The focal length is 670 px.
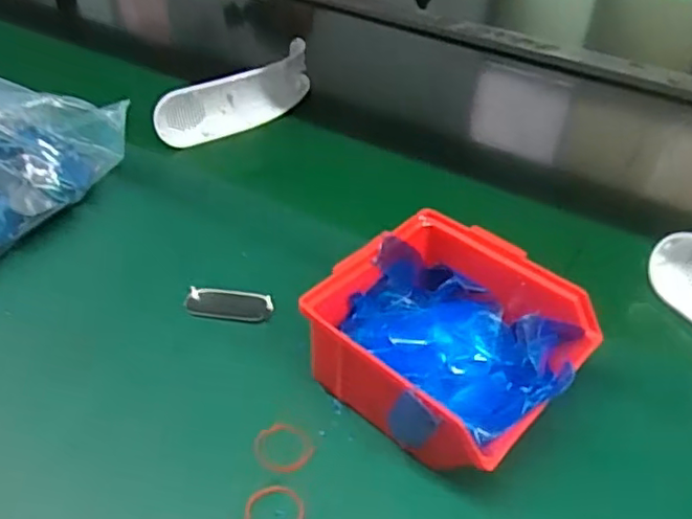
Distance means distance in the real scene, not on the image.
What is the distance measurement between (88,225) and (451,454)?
33.8 cm

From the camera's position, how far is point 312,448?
373 mm

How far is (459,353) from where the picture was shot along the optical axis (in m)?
0.395

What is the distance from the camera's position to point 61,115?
51.9cm

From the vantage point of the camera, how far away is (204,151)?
61.7cm

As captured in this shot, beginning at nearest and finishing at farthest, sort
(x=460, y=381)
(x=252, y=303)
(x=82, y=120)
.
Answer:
(x=460, y=381) < (x=252, y=303) < (x=82, y=120)

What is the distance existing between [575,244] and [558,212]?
46 millimetres

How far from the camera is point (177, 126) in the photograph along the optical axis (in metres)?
0.605

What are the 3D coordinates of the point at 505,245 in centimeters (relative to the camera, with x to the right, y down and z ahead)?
(9.7, -0.9, 40.7)

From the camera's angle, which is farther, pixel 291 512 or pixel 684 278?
pixel 684 278

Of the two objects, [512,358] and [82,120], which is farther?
[82,120]

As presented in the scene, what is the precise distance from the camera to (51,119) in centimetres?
51.6

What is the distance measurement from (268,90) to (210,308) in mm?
282

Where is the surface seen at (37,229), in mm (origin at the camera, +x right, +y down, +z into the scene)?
(-231, -22, 501)

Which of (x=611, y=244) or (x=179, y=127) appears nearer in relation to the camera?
(x=611, y=244)

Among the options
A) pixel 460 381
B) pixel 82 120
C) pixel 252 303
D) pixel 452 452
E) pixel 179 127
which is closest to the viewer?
pixel 452 452

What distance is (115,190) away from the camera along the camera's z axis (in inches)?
22.03

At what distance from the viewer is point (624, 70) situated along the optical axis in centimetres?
80.6

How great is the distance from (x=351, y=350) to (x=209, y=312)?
12.9cm

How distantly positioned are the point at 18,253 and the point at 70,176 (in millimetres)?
77

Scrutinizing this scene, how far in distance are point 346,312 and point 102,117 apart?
269 mm

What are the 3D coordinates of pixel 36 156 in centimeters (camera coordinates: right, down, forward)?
(-23.7, -7.9, 51.1)

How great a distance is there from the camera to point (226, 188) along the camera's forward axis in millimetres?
581
